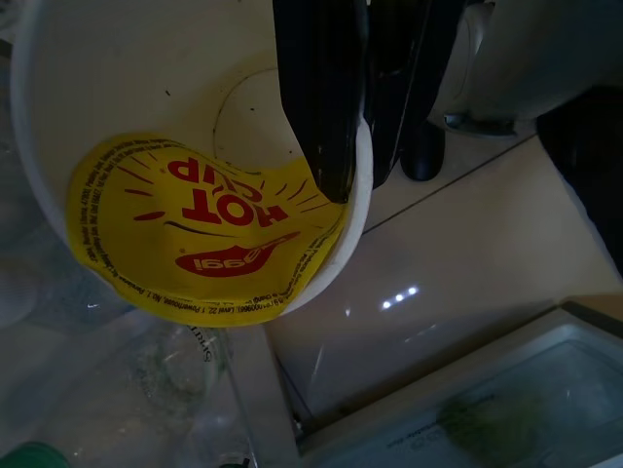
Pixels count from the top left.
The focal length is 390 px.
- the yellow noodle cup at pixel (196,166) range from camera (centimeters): 15
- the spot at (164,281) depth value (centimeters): 10
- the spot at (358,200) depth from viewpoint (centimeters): 8
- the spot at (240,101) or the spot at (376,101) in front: spot at (376,101)
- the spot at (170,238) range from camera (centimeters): 12
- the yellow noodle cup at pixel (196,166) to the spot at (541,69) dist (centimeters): 22
